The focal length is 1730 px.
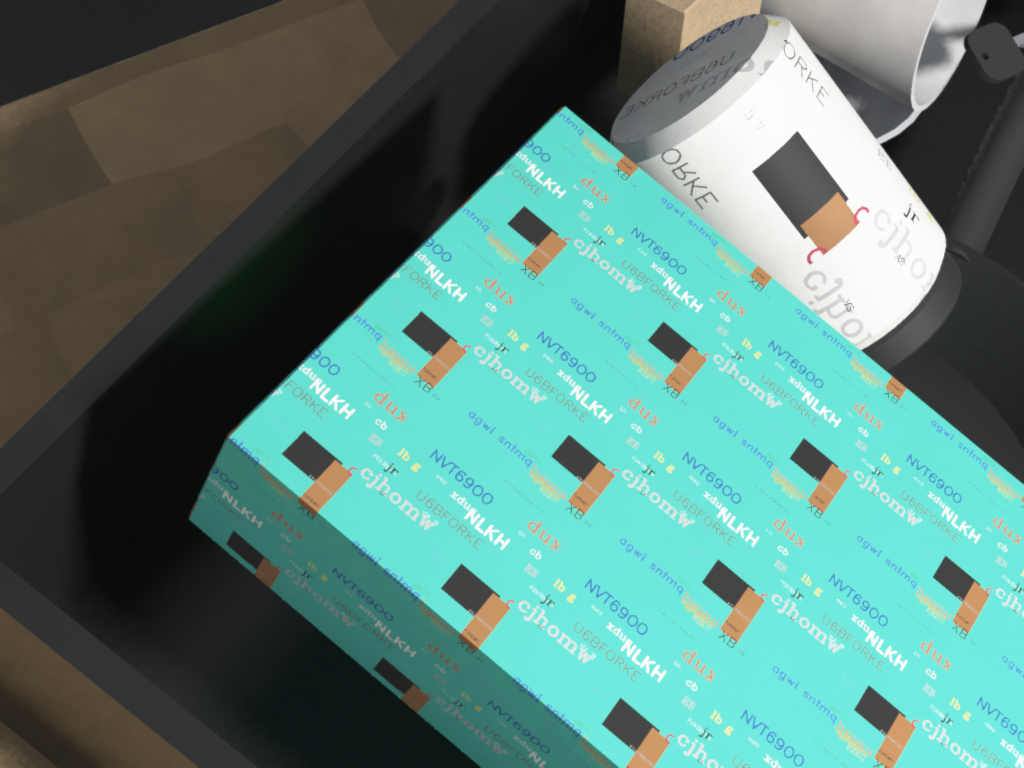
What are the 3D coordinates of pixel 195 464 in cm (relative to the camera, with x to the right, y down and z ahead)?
(-13.2, 3.4, 72.3)

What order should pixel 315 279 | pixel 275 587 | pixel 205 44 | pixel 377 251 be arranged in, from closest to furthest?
pixel 275 587
pixel 315 279
pixel 377 251
pixel 205 44

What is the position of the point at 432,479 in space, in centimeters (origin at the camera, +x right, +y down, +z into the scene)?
(-2.4, 2.9, 52.3)

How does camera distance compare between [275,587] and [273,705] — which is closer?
[275,587]

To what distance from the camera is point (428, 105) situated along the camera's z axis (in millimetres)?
676

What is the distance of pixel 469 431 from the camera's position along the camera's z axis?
0.536m

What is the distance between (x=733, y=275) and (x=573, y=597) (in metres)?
0.145

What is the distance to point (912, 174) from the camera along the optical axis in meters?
0.880

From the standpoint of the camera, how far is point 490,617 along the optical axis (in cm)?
50.8

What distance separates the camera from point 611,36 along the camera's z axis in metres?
0.882

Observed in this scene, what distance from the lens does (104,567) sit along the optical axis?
2.312ft

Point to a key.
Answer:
[995,52]

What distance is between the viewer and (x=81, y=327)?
75.9cm

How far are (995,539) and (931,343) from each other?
0.666 ft

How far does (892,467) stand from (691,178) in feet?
0.458

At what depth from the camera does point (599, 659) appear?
0.514 meters

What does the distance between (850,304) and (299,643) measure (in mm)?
262

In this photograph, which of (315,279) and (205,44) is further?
(205,44)
